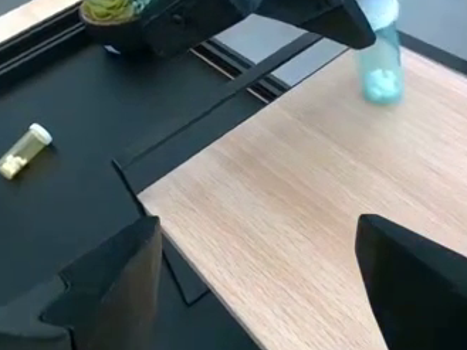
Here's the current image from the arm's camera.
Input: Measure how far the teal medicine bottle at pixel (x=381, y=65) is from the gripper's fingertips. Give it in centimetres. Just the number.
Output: 17.6
